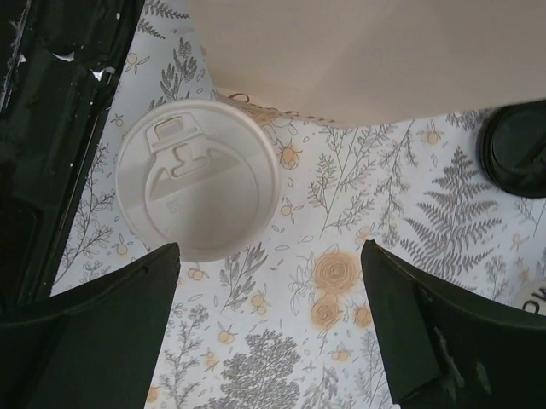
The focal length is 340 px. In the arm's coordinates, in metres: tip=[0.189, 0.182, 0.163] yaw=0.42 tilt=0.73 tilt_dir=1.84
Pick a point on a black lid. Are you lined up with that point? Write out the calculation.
Black lid: at (513, 136)
Where the gripper would land, going straight down: (262, 234)
Error right in the picture: about 0.235 m
Error up in the picture: about 0.059 m
Picture right, in the arm's axes = (cos(yaw), sin(yaw)) = (cos(0.42), sin(0.42)) = (0.913, 0.408)
Picture up, in the arm's axes = (-sin(yaw), cos(yaw)) = (-0.408, 0.913)
Move = error right * picture right + error up * picture up = 0.235 * (0.913, 0.408) + 0.059 * (-0.408, 0.913) = (0.190, 0.150) m
New position = tip + move = (0.189, 0.182) + (0.190, 0.150) = (0.379, 0.332) m
Length of the move = sqrt(0.190^2 + 0.150^2) = 0.242 m
Lined up (within 0.02 m)? 0.242 >= 0.02, so no
